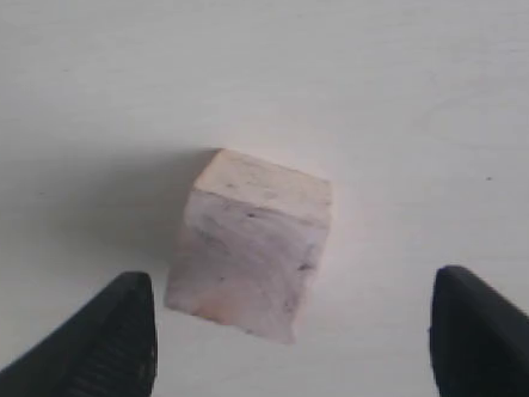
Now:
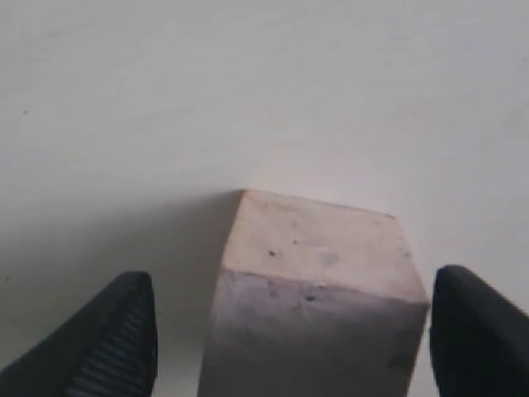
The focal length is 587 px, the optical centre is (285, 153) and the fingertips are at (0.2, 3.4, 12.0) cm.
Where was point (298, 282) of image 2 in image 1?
[244, 203]
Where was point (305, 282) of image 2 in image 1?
[248, 204]
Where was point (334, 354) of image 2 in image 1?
[260, 253]
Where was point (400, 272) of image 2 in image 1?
[318, 210]
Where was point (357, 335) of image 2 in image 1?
[277, 242]
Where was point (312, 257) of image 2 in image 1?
[258, 192]
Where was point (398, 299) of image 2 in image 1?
[309, 223]
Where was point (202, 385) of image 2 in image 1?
[172, 269]
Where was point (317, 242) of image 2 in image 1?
[265, 185]
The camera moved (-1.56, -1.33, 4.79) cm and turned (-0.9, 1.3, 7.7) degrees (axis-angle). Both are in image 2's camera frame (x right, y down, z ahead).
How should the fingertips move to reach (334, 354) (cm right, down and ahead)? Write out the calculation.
In image 1: (260, 253)
Lens distortion: small
With the camera's turn undone = (260, 253) rotated by (0.9, -1.3, -7.7) degrees = (260, 247)
Disparity in y = 247 − 354 = -107 px
Pixels from centre = 247 − 153 = 94 px
Depth = (focal length × move down − pixels from centre × move ahead) / disparity = (587 × (-1.33) − 94 × 4.79) / (-107) = (-780.71 − 450.26) / (-107) = -1230.97 / (-107) = 11.5 cm
Right of the camera = (x − centre x) × depth / focal length = (334 − 285) × 11.5 / 587 = 1.0 cm
Down from the camera = (y − centre y) × depth / focal length = (354 − 153) × 11.5 / 587 = 3.9 cm
Offset = (right, down, depth) − fingertips = (1.0, 3.9, 11.5) − (0.2, 3.4, 12.0) = (0.8, 0.5, -0.5) cm
Between the fingers? yes
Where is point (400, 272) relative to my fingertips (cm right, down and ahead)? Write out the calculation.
In image 1: (318, 210)
Lens distortion: small
With the camera's turn undone = (318, 210) rotated by (0.9, -1.3, -7.7) degrees = (311, 197)
Disparity in x = 311 − 400 = -89 px
Pixels from centre = 311 − 285 = 26 px
Depth = (focal length × move right − pixels from centre × move ahead) / disparity = (587 × (-1.56) − 26 × 4.79) / (-89) = (-915.72 − 124.54) / (-89) = -1040.26 / (-89) = 11.7 cm
Right of the camera = (x − centre x) × depth / focal length = (400 − 285) × 11.7 / 587 = 2.3 cm
Down from the camera = (y − centre y) × depth / focal length = (272 − 153) × 11.7 / 587 = 2.4 cm
Offset = (right, down, depth) − fingertips = (2.3, 2.4, 11.7) − (0.2, 3.4, 12.0) = (2.1, -1.0, -0.3) cm
Between the fingers? maybe
